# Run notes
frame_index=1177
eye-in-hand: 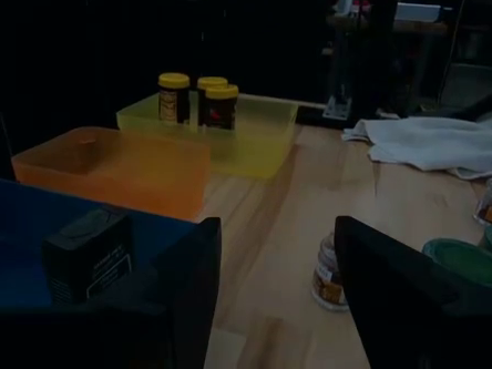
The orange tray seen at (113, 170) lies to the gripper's left.
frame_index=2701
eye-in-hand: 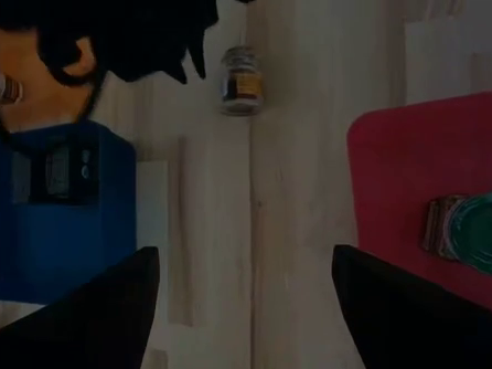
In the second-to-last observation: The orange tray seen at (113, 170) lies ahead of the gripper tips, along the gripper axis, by 37.2 centimetres.
